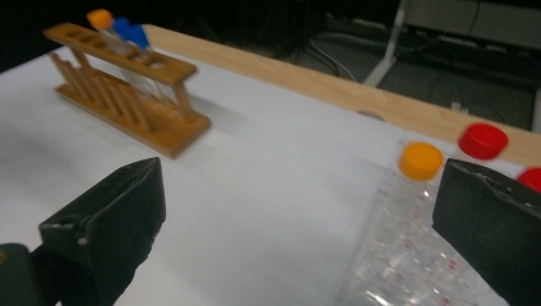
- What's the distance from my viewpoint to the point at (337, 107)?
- approximately 372 mm
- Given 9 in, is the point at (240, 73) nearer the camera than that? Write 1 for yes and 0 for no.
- 0
